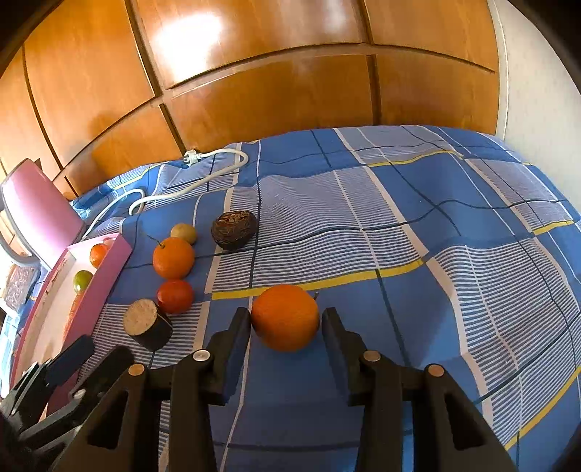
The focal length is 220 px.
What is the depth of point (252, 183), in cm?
26.4
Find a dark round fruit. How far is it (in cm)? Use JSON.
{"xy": [232, 228], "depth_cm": 19.2}
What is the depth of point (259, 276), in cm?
17.2
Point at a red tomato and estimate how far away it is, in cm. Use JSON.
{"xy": [174, 294], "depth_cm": 15.2}
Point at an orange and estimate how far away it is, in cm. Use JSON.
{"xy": [285, 313], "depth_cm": 10.7}
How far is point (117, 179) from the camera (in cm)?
38.1
